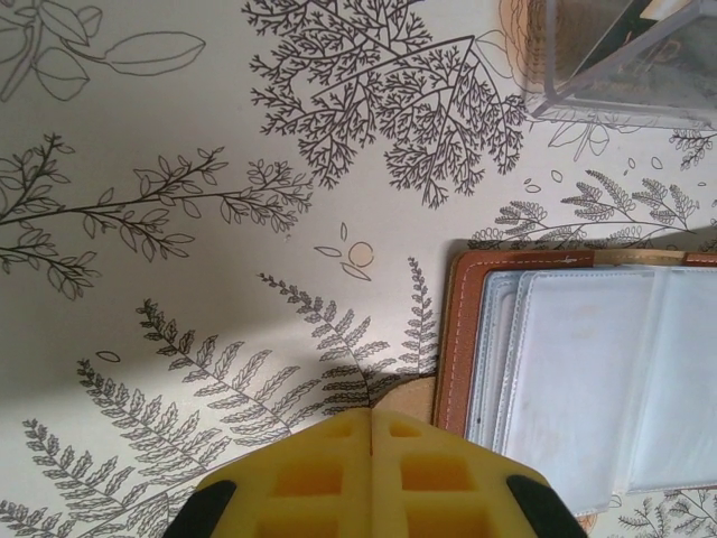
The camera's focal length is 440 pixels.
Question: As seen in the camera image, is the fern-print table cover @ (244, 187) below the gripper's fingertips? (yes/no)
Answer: no

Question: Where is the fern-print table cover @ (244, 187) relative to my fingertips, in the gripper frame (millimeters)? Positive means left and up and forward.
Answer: 31, 43, 36

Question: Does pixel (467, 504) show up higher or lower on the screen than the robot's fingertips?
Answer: lower

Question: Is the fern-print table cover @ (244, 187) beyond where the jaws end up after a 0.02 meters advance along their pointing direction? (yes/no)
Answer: yes

